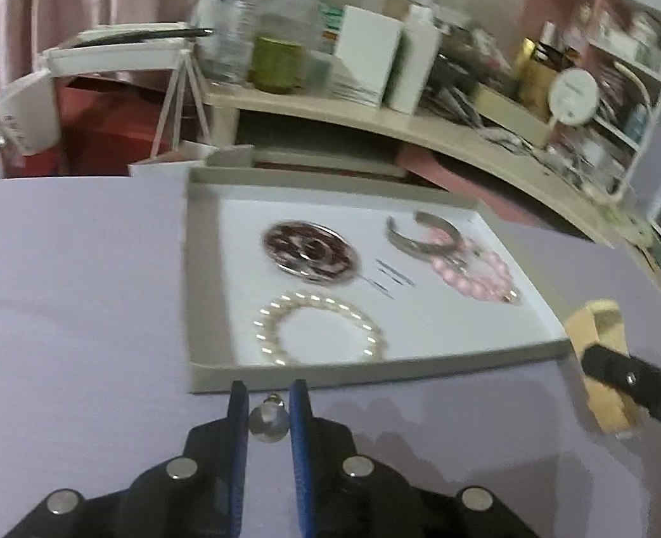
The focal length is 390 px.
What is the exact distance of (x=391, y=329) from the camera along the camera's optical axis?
0.247m

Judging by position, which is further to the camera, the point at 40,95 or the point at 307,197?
the point at 40,95

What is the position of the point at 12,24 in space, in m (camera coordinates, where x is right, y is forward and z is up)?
(-0.656, 0.511, 0.571)

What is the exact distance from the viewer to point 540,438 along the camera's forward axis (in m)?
0.211

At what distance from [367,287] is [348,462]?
20.2 centimetres

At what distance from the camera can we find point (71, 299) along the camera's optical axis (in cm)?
19.4

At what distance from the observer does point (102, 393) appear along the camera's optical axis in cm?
15.9

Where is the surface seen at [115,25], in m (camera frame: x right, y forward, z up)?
(-0.451, 0.651, 0.566)

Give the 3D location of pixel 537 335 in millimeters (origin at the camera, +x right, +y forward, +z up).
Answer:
(176, 291, -51)

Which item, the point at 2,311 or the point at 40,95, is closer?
the point at 2,311

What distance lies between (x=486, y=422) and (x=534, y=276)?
17.1cm

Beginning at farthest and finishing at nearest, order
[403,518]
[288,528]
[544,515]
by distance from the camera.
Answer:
1. [544,515]
2. [288,528]
3. [403,518]

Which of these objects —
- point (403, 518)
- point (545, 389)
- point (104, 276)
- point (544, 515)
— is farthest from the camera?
point (545, 389)

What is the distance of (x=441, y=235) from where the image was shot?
0.335 meters

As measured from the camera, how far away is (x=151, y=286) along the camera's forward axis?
0.723ft

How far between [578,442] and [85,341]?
325 mm

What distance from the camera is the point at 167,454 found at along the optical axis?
0.148 meters

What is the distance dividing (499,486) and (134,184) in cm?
34.8

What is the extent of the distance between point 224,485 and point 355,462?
0.027 metres

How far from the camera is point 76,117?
48.8 centimetres

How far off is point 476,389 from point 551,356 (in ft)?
0.296

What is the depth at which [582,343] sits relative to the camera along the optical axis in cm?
19.6

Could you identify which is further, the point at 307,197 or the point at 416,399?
the point at 307,197
